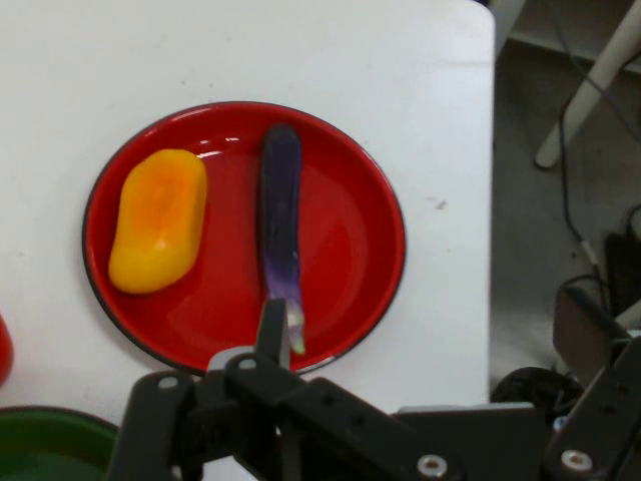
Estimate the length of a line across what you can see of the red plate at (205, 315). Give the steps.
Real size ≈ 24.0 cm
Edges: (83, 243), (403, 230)
Size in the image = √((403 − 83)² + (243 − 230)²) = 320 px
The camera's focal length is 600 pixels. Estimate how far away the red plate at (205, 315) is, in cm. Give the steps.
Depth = focal length × real size ÷ size in the image = 600 × 24.0 ÷ 320 = 45.0 cm
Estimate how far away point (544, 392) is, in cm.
89.3
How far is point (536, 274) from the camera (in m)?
1.209
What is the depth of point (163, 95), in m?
0.570
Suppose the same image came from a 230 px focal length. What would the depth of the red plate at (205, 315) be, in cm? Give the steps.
Depth = focal length × real size ÷ size in the image = 230 × 24.0 ÷ 320 = 17.2 cm
